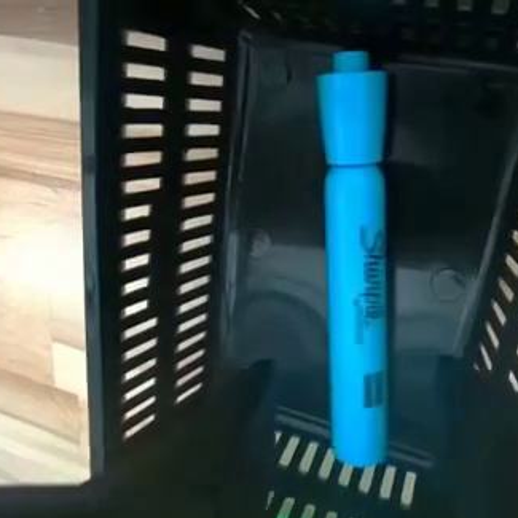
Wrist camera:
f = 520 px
What width must the gripper clear to close on the blue marker? 1.7 centimetres.
camera to the blue marker distance pls 14.6 centimetres.
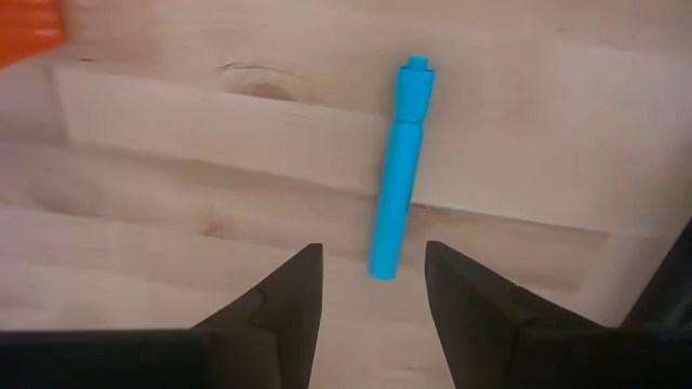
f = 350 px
What width must the gripper clear to close on the slim blue plastic marker? 1.6 centimetres.
camera to the slim blue plastic marker distance pls 17.8 centimetres.
